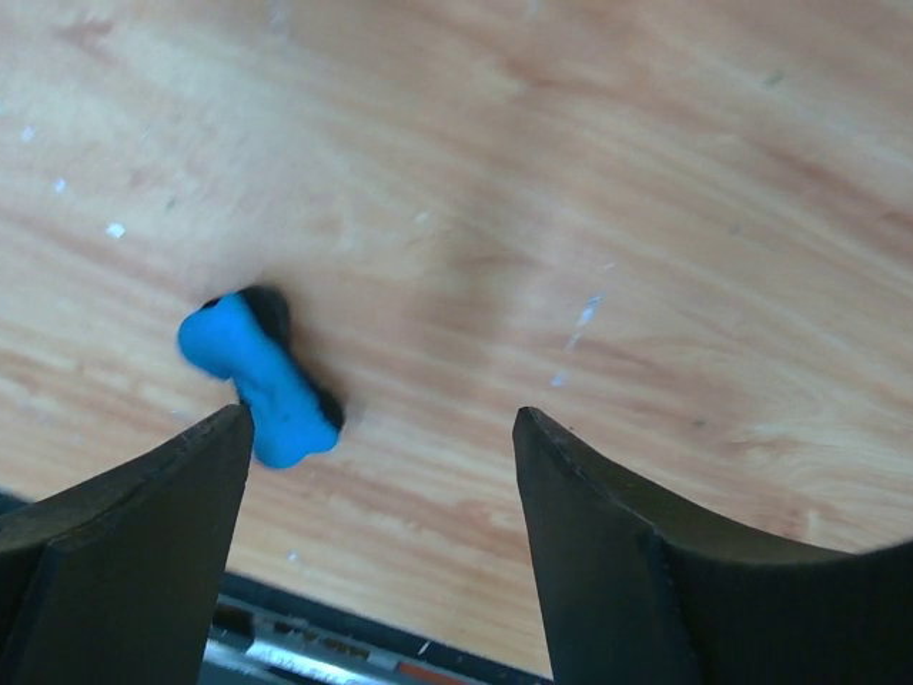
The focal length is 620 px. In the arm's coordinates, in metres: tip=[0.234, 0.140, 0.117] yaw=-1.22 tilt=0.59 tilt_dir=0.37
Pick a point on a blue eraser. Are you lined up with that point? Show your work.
Blue eraser: pixel (233, 336)
Where the gripper would land: (396, 316)
Offset right in the picture ≈ -0.059 m
Offset up in the picture ≈ -0.001 m
Picture right, in the arm's axes = (cos(yaw), sin(yaw)) = (cos(-1.22), sin(-1.22)) = (0.344, -0.939)
Picture up, in the arm's axes = (-sin(yaw), cos(yaw)) = (0.939, 0.344)
Move = offset right * picture right + offset up * picture up = -0.059 * (0.344, -0.939) + (-0.001) * (0.939, 0.344) = (-0.021, 0.055) m
New position = tip + move = (0.234, 0.140) + (-0.021, 0.055) = (0.213, 0.195) m
Length of the move = sqrt((-0.021)^2 + 0.055^2) = 0.059 m
Lined up (within 0.02 m)? 0.059 >= 0.02, so no
